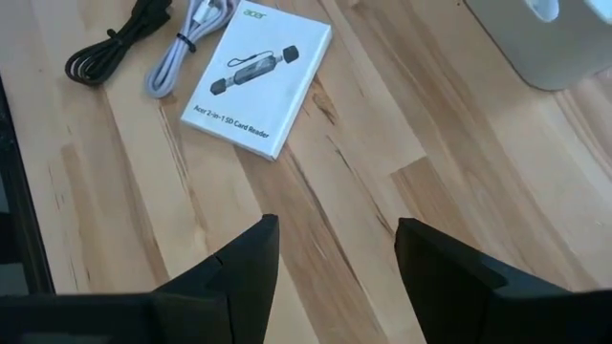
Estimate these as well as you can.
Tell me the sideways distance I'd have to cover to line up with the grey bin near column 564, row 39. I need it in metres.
Right 0.141 m
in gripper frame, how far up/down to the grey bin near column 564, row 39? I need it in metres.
Up 0.066 m
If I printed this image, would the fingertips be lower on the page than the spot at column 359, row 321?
No
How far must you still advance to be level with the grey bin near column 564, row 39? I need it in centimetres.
10.4 cm
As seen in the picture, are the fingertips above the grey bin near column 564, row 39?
No
